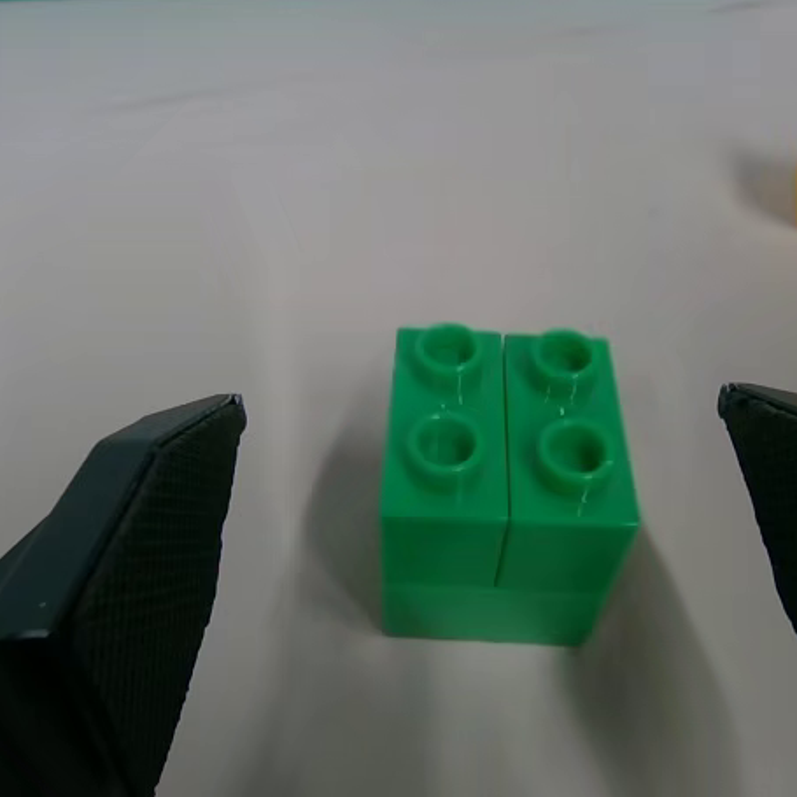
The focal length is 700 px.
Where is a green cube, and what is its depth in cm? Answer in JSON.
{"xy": [445, 489], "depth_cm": 8.9}
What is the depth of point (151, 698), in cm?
6.7
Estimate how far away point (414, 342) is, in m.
0.104
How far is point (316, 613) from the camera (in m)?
0.111
